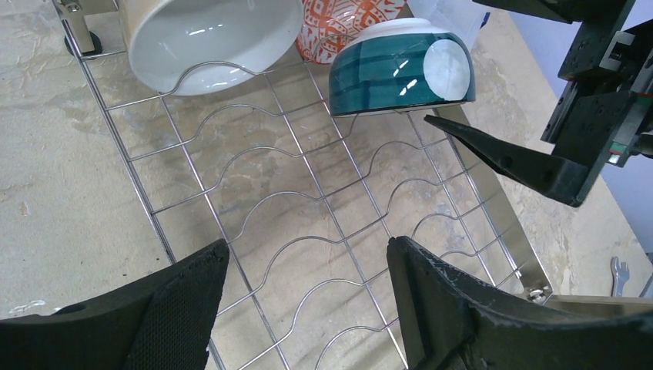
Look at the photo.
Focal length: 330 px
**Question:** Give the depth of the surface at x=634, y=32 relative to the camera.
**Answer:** The surface at x=634, y=32 sits about 7.5 inches away.

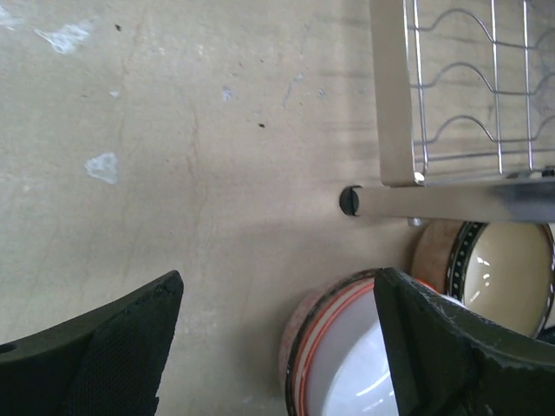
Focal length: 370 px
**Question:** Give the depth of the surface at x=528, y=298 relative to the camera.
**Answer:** The surface at x=528, y=298 sits about 11.2 inches away.

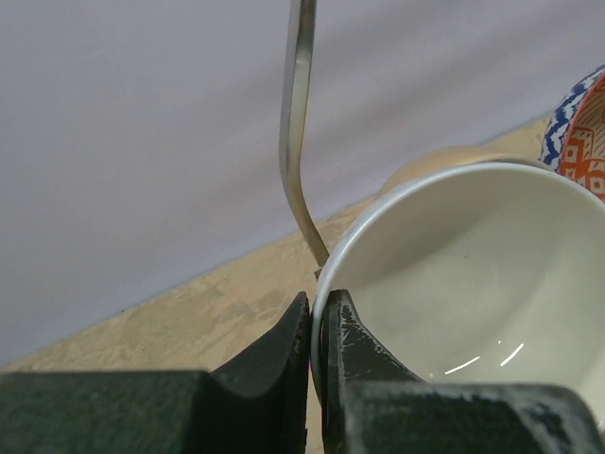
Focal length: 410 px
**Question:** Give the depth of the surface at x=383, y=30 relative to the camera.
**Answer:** The surface at x=383, y=30 sits about 15.5 inches away.

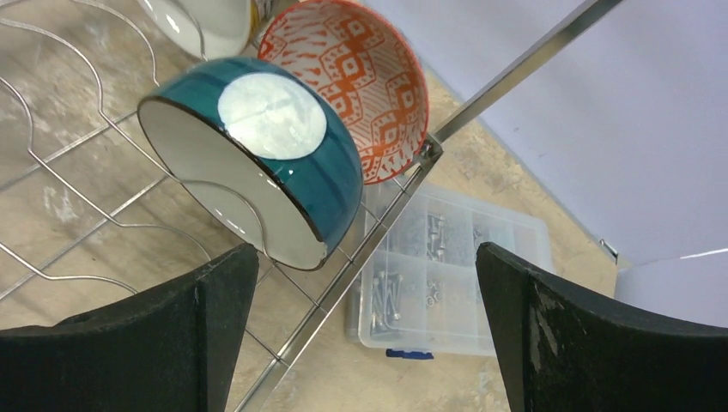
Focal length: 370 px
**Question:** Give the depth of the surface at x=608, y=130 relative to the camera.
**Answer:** The surface at x=608, y=130 sits about 16.5 inches away.

